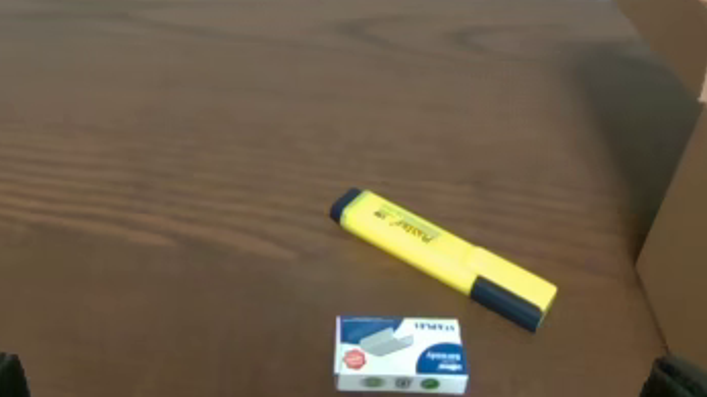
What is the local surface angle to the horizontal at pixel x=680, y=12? Approx. 86 degrees.
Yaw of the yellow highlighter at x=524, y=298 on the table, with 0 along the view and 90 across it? Approx. 57 degrees.
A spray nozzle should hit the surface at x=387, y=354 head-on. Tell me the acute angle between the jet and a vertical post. Approx. 1 degree.
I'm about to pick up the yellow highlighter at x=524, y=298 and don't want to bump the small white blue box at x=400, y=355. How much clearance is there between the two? Approx. 0.026 m.
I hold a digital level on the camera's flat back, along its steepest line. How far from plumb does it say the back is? Approx. 41 degrees.
